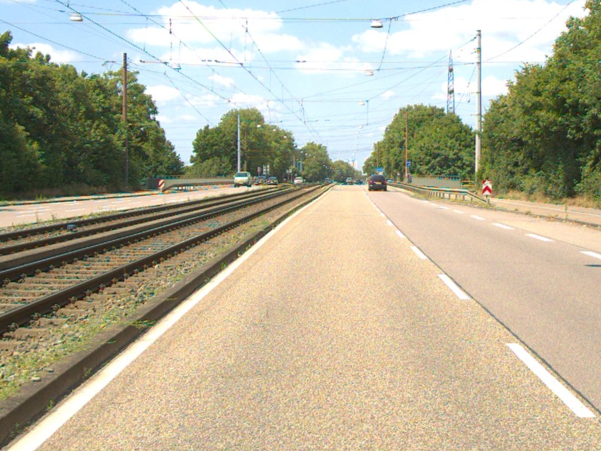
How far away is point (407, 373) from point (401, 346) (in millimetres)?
1202

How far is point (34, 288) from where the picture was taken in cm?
1358

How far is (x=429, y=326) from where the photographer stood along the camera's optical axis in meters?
9.76

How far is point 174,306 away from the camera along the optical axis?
36.2 ft

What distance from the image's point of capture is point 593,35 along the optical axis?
134 feet

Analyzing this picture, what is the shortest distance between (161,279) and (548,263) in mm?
7444

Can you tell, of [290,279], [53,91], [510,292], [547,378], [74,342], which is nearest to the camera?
[547,378]

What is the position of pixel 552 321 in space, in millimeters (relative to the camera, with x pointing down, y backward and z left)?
(982, -10164, -2711)

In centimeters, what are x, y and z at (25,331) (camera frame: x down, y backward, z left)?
(97, -943, 265)

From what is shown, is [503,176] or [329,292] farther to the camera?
[503,176]

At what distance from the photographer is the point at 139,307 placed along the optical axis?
1017cm

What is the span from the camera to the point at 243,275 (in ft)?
48.1

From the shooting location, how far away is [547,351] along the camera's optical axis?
332 inches

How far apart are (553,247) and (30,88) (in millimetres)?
56387

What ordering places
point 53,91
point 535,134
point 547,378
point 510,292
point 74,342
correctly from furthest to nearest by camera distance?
point 53,91
point 535,134
point 510,292
point 74,342
point 547,378

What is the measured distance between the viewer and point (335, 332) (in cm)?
945

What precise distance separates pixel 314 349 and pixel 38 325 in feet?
10.5

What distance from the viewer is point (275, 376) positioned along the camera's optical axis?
741 cm

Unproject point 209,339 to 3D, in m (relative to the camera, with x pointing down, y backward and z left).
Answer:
(1.00, -8.97, 0.84)

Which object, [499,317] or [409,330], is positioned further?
[499,317]

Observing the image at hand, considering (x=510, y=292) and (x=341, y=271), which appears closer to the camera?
(x=510, y=292)

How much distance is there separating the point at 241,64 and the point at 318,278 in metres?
24.2

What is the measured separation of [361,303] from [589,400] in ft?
16.6
